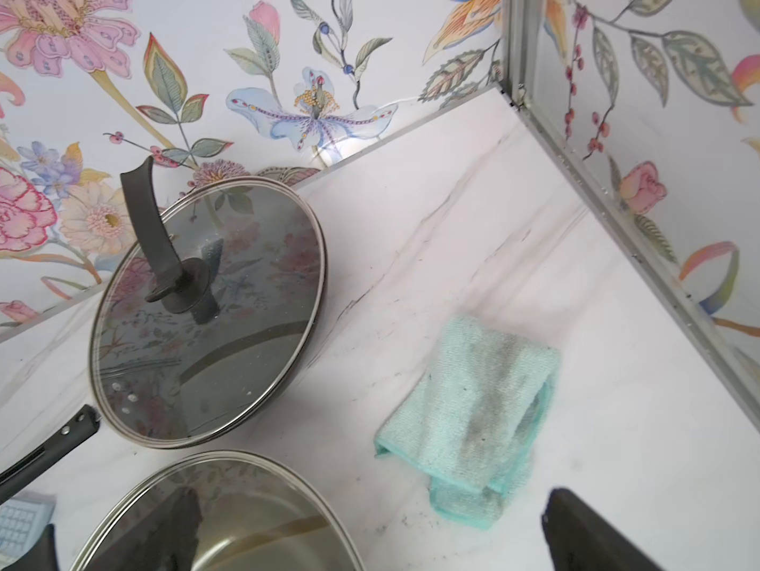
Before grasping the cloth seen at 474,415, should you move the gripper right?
yes
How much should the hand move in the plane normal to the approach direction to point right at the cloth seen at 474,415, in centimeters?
right: 9.0, down: 13.3
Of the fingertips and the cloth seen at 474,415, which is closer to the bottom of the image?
the fingertips
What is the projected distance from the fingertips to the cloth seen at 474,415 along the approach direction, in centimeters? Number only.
18.2
